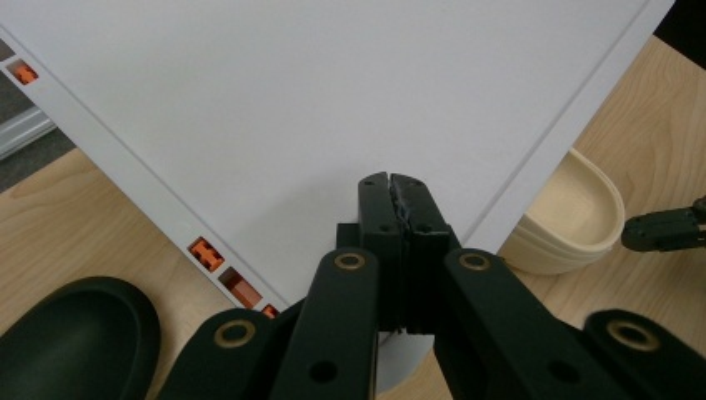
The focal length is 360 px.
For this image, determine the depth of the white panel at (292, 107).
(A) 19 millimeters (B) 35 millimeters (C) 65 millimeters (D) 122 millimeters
(D)
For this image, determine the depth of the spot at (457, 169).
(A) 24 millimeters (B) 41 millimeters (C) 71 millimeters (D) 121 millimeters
(D)
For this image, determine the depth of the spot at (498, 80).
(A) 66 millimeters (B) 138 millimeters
(B)
